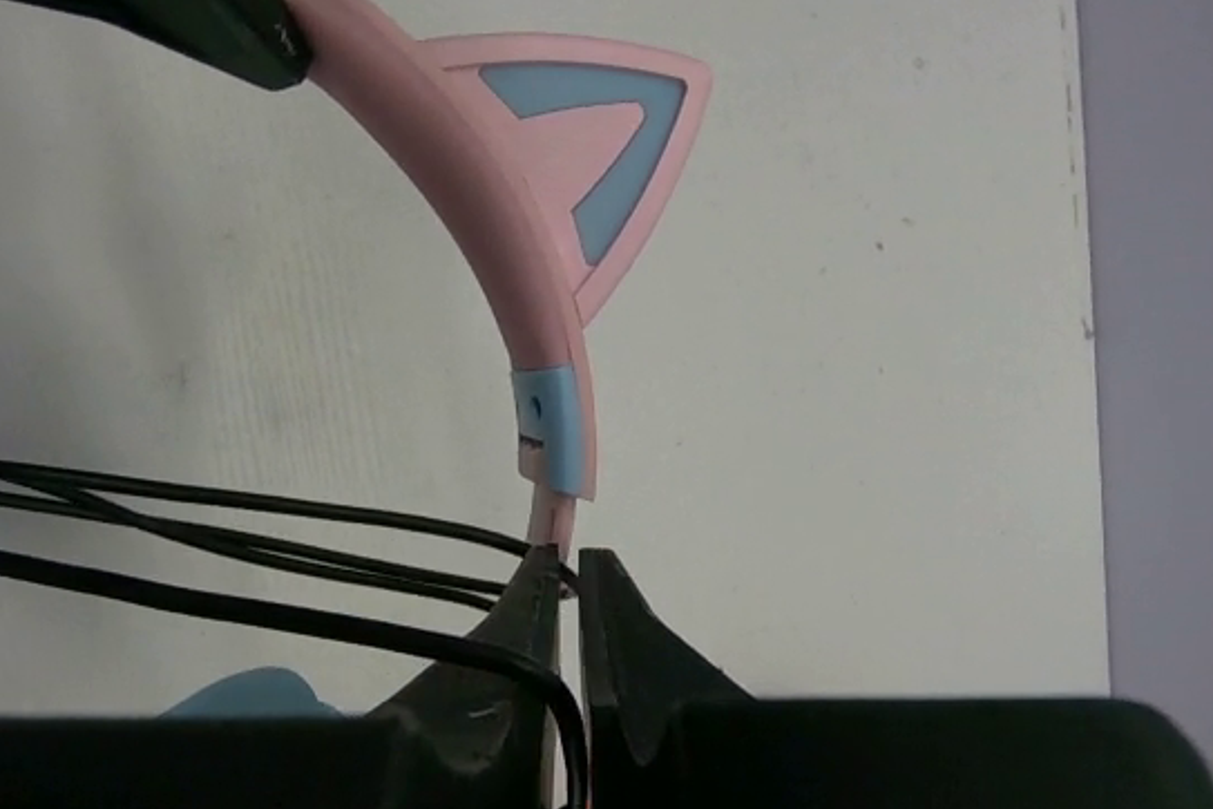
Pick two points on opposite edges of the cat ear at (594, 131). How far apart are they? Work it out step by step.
Physical size ≈ 3.7 cm
Edges: (524, 172), (704, 68)
Apparent size = √((704 − 524)² + (172 − 68)²) = 208 px
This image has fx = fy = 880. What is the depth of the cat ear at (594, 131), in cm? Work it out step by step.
Distance from the camera = focal length × physical size / apparent size = 880 × 3.7 / 208 = 15.7 cm
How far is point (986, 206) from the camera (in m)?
0.543
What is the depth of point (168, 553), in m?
0.324
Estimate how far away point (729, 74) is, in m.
0.434
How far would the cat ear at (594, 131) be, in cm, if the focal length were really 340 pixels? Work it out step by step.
Distance from the camera = focal length × physical size / apparent size = 340 × 3.7 / 208 = 6.0 cm
